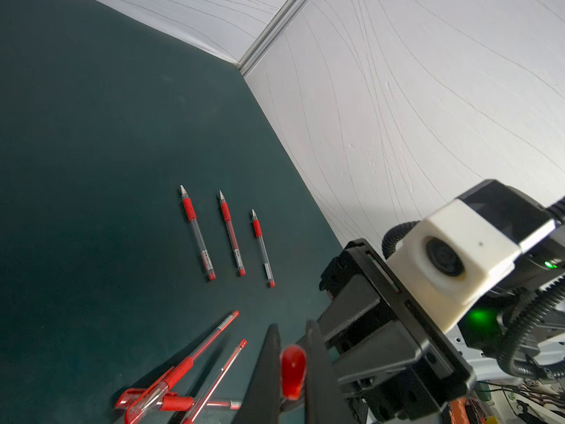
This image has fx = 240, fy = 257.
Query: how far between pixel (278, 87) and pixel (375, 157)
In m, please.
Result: 0.362m.
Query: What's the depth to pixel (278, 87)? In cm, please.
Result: 73.6cm.
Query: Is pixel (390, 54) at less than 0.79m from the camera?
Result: Yes.
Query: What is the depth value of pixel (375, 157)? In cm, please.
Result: 64.3cm.
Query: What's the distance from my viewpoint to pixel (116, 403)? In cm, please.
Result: 20.2cm.
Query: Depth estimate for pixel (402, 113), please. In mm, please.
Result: 592mm.
